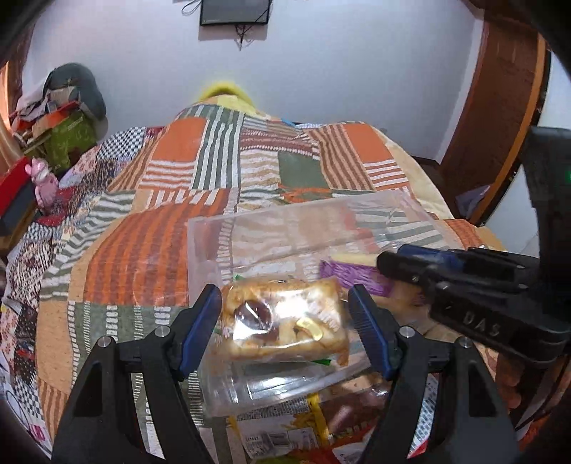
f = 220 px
the camera and the point at (439, 128) less than 0.66 m apart? Yes or no?
=> No
Can you tell how far the point at (292, 247) is from the camera? Measure in metres. A rough figure will do.
=> 0.27
I want to know how far the point at (366, 58) is from the camera. Measure in metres. A rough figure will do.
=> 1.11
Is the point at (254, 125) at less than 0.47 m from the camera? Yes or no?
=> No
The point at (241, 81) is less than 3 m from camera, true? Yes or no?
=> Yes
Estimate depth: the point at (240, 84). Measure in metres. A rough figure will do.
=> 1.15
